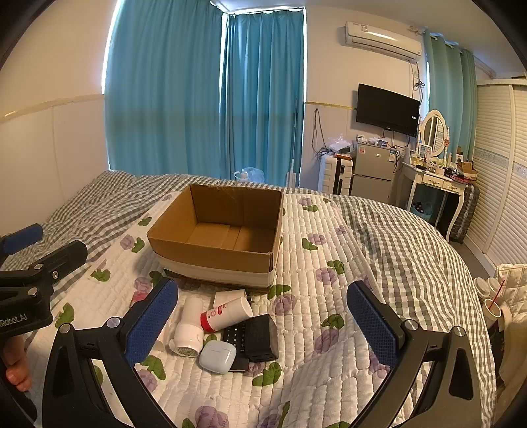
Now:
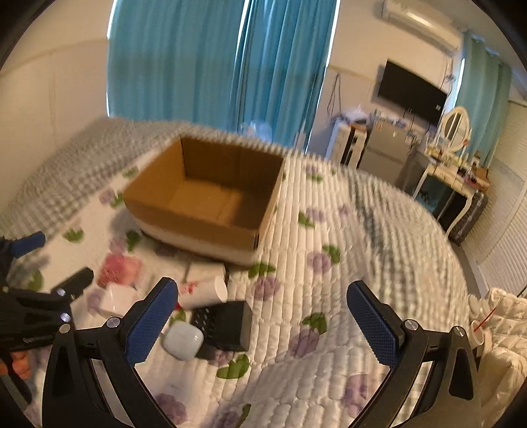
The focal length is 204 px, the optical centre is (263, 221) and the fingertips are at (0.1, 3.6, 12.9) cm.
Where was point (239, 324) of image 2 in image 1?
[267, 334]
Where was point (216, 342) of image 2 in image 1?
[248, 355]
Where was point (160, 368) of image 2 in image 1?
[198, 384]
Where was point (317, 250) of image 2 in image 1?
[323, 267]
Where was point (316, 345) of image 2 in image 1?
[337, 338]
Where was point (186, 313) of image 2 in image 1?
[217, 334]
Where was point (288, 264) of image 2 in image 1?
[300, 282]
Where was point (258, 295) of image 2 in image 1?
[279, 312]
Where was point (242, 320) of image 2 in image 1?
[269, 330]
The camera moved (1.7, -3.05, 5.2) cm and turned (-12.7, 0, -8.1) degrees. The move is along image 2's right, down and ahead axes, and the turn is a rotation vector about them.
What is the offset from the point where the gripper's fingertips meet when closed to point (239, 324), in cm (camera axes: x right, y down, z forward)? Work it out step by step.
Same point in image 1: (267, 334)
Lens distortion: too large to triangulate
Depth ≈ 22.5 cm
Right of the camera ≈ -3.0 cm
Down from the camera ≈ 12.6 cm
Offset = (right, down, depth) - fingertips = (-3.0, 12.6, 22.5) - (0.1, 3.6, 12.9) = (-3.1, 9.0, 9.6) cm
Would closing now pinch that exact spot? no
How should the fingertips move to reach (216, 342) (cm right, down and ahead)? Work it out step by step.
Same point in image 1: (248, 355)
Lens distortion: noticeable, but triangulation still works here
Without the rotation = (248, 355) rotated by (12.7, 0, 8.1) degrees = (236, 295)
Disparity in y = 295 - 342 = -47 px
Pixels from centre = 295 - 221 = 74 px
Depth = (focal length * move down - pixels from centre * move ahead) / disparity = (204 * (-3.05) - 74 * 5.2) / (-47) = (-622.2 - 384.8) / (-47) = -1007 / (-47) = 21.4 cm
Right of the camera ≈ -5.8 cm
Down from the camera ≈ 14.9 cm
Offset = (right, down, depth) - fingertips = (-5.8, 14.9, 21.4) - (0.1, 3.6, 12.9) = (-5.9, 11.3, 8.5) cm
Would closing now pinch that exact spot? no
